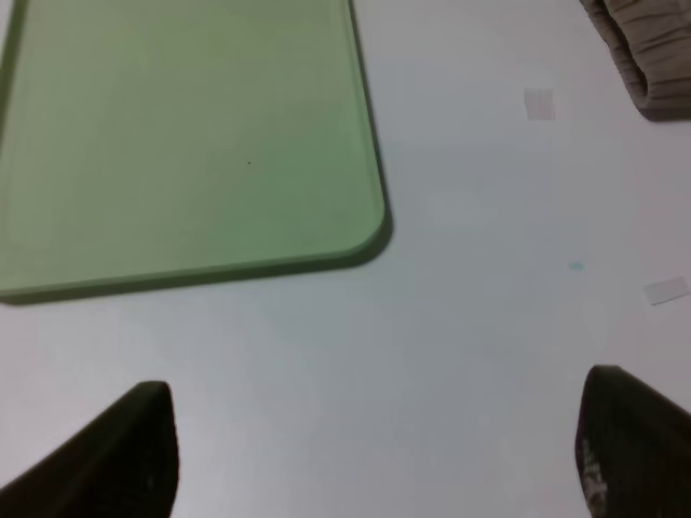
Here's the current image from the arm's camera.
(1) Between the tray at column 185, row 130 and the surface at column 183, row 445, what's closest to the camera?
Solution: surface at column 183, row 445
